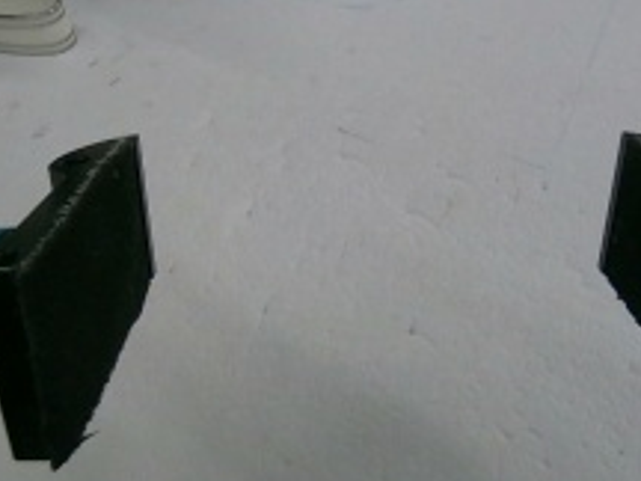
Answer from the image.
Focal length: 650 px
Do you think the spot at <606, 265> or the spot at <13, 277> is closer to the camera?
The spot at <13, 277>
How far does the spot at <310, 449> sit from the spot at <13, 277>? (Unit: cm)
9.0cm
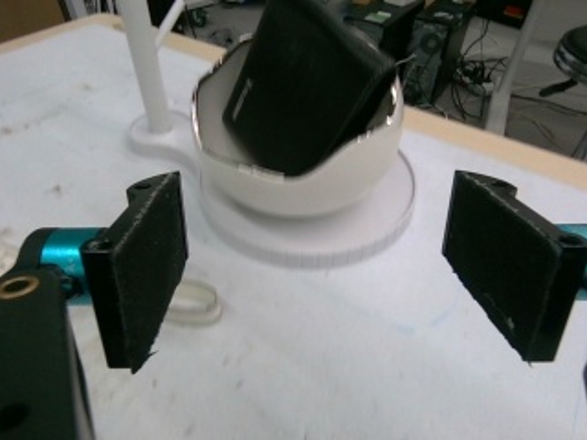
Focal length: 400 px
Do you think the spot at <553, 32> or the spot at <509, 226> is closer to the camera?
The spot at <509, 226>
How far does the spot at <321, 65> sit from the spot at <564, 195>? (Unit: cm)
22.9cm
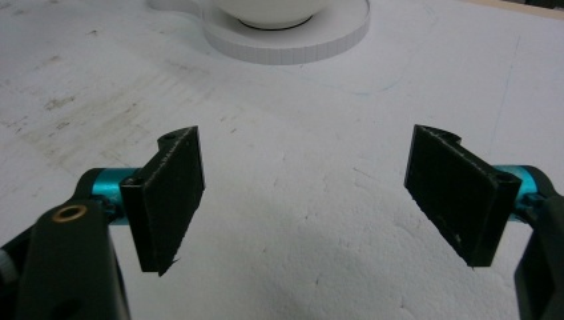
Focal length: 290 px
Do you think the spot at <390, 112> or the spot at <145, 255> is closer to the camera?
The spot at <145, 255>
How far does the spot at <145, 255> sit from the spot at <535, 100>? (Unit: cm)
25.5cm
